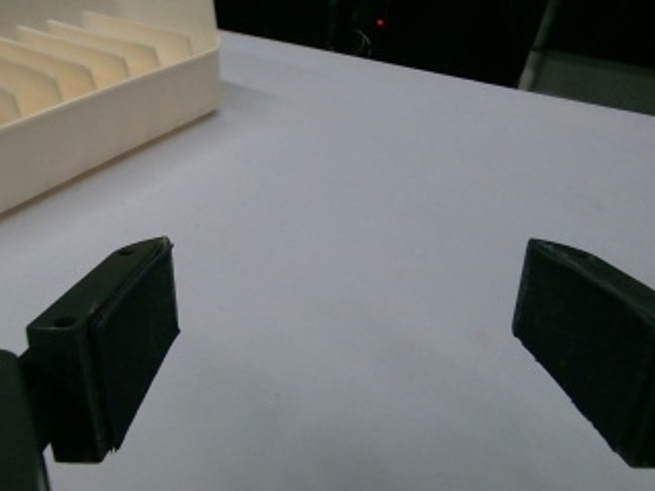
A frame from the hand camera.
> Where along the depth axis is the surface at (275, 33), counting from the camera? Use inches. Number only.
62.2
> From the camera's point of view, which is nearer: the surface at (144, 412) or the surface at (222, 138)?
surface at (144, 412)
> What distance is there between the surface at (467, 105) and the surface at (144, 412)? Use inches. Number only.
13.6
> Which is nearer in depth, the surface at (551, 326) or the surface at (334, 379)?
surface at (551, 326)
